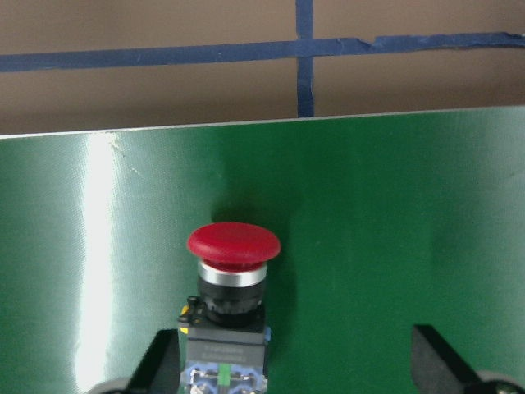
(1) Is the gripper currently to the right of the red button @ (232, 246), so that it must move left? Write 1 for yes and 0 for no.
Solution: 1
